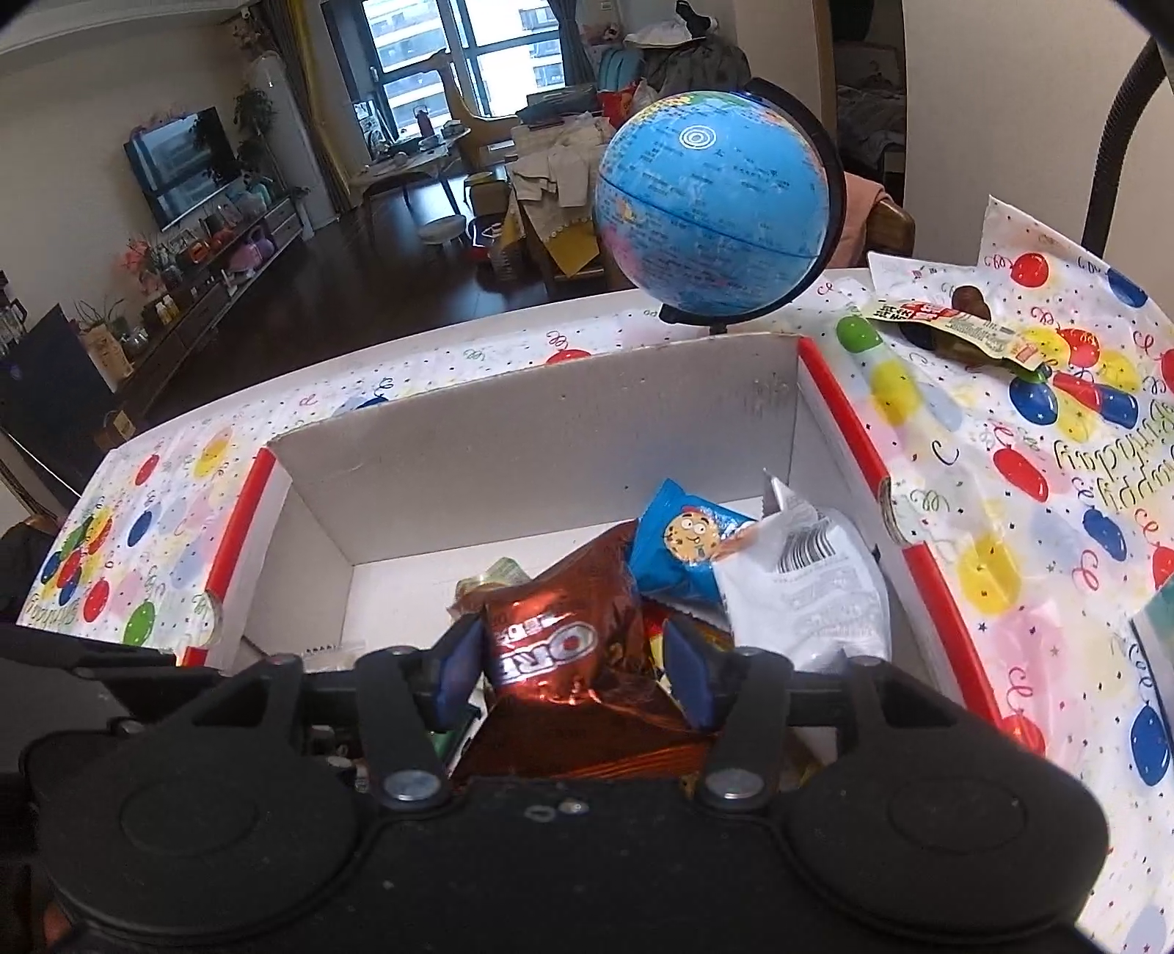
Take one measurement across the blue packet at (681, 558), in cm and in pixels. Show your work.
Real span ~ 5.1 cm
Edges: (667, 597), (703, 498)
Apparent span = sqrt((703 - 667)**2 + (597 - 498)**2) = 105 px
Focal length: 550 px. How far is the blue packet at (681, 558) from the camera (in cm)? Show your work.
Depth = focal length * real span / apparent span = 550 * 5.1 / 105 = 26.7 cm
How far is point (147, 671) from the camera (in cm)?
12.9
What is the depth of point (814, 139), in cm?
23.6
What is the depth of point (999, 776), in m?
0.05
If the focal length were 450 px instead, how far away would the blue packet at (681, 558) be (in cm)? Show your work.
Depth = focal length * real span / apparent span = 450 * 5.1 / 105 = 21.9 cm
